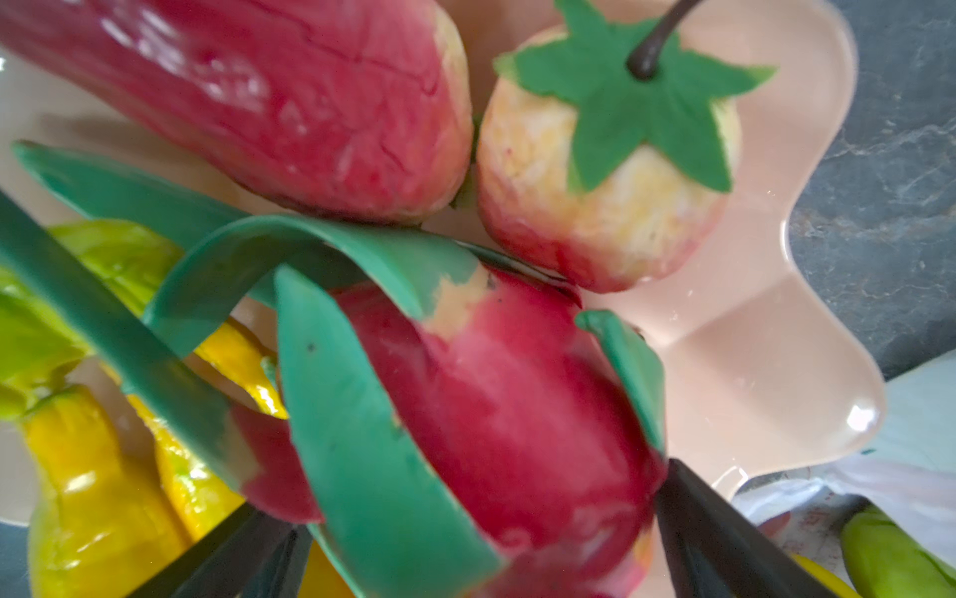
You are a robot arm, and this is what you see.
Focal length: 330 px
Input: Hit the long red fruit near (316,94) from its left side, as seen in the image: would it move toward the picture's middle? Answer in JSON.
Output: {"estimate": "yes"}
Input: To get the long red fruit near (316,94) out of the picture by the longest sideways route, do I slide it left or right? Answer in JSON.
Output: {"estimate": "right"}
